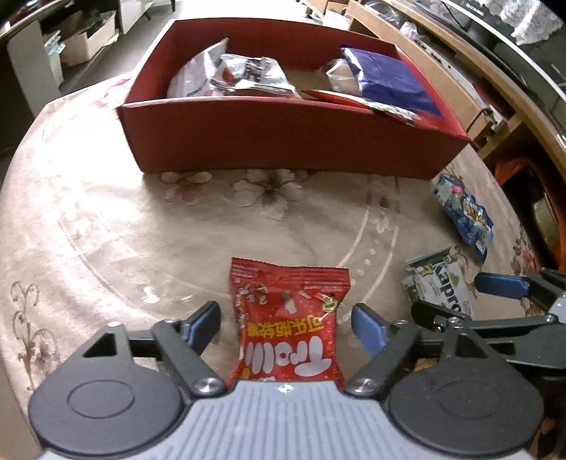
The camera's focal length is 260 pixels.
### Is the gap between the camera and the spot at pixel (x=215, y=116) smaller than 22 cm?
yes

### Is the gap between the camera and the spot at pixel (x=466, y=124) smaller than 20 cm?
no

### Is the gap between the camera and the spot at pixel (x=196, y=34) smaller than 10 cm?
no

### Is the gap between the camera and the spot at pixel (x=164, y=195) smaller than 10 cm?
no

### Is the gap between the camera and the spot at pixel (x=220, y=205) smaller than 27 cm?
yes

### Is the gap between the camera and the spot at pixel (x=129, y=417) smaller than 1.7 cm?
no

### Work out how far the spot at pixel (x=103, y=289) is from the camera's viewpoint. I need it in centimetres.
14.1

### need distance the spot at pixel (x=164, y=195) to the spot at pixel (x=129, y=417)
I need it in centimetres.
16.2

